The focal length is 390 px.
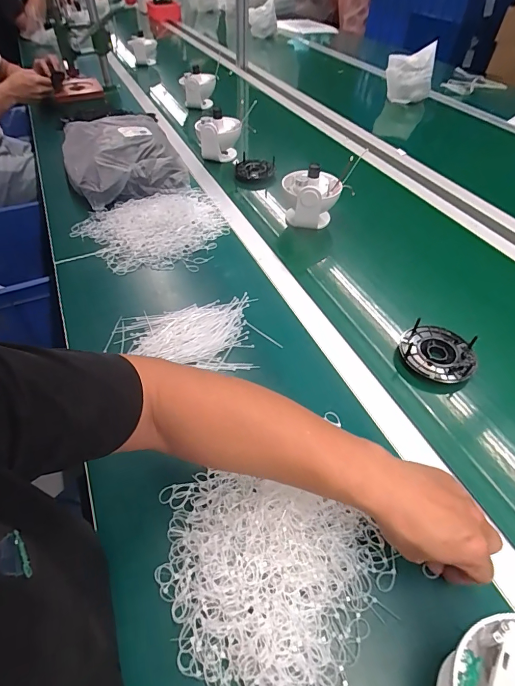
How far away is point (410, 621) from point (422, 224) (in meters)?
0.73

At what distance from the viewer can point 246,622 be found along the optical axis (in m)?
0.35

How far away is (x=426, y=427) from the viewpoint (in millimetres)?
546

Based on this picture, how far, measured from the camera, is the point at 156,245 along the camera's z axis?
0.74 metres

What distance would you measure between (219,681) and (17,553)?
217mm

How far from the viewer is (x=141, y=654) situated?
1.144 feet

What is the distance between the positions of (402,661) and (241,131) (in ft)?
3.54

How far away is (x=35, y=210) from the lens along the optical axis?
1.17 m

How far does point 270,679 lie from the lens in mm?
327

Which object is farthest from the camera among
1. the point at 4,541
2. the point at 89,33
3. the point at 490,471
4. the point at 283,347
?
the point at 89,33

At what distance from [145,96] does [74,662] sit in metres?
2.22

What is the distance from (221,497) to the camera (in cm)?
42.1

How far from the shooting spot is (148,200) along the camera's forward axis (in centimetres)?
84.1

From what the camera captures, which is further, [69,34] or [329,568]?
[69,34]

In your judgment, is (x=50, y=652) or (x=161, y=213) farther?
(x=161, y=213)

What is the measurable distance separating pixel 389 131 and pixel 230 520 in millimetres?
1439

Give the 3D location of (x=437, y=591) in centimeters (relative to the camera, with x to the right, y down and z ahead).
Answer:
(17.1, 23.7, 38.6)

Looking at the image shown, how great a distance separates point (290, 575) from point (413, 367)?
32.6 cm

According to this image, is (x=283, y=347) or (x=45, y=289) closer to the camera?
(x=283, y=347)

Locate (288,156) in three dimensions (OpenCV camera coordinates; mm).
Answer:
(85, -526, 1078)

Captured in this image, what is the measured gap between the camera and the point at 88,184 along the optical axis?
0.81 meters

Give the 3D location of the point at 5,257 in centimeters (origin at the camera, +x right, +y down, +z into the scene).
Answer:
(-79.5, -27.2, 118.9)

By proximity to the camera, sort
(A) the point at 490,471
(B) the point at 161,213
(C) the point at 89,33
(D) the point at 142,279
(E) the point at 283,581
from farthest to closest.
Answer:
(C) the point at 89,33
(B) the point at 161,213
(D) the point at 142,279
(A) the point at 490,471
(E) the point at 283,581
